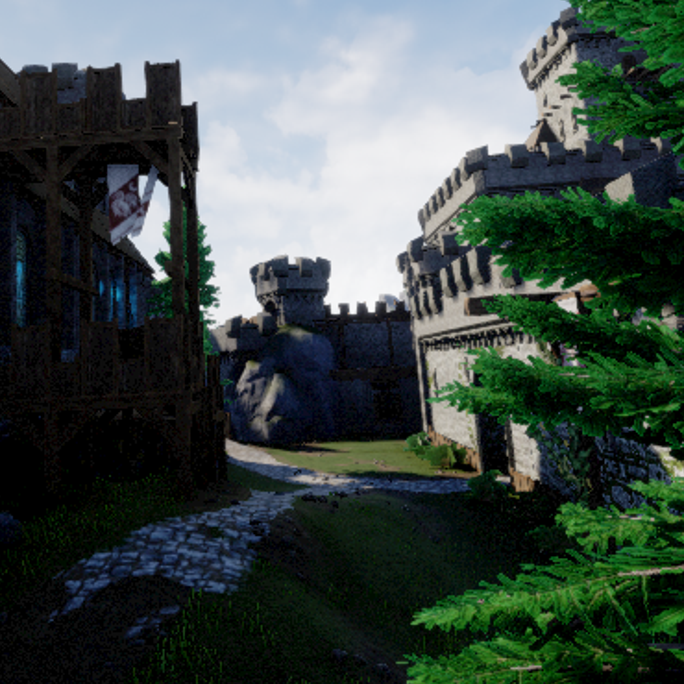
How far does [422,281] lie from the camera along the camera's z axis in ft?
186

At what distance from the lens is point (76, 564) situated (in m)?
12.0

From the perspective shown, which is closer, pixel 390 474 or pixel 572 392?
pixel 572 392

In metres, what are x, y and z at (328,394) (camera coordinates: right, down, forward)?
(-1.55, 4.56, 55.94)

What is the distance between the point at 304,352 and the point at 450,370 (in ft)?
60.0

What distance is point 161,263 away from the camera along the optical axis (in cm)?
3869

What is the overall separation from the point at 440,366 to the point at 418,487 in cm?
1310

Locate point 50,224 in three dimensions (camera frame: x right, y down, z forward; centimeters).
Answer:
(-884, -356, 1664)

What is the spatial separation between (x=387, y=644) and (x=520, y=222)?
11827 millimetres

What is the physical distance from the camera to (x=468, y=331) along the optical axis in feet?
117

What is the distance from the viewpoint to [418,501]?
29.8 m

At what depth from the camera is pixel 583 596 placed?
281 cm

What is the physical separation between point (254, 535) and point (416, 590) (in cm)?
494

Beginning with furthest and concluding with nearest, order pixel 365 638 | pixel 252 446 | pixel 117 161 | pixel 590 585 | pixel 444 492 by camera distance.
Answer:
pixel 252 446 → pixel 444 492 → pixel 117 161 → pixel 365 638 → pixel 590 585

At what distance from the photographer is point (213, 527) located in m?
14.4

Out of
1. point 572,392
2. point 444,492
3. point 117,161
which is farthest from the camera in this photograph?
point 444,492

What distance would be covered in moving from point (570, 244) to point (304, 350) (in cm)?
5449

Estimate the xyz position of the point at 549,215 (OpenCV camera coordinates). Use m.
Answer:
(0.85, -0.54, 2.55)

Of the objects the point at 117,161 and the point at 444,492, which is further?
the point at 444,492

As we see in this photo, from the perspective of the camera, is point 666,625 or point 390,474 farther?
point 390,474

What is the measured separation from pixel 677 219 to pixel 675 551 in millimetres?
1392

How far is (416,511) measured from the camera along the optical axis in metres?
27.2

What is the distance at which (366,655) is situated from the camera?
11539 millimetres
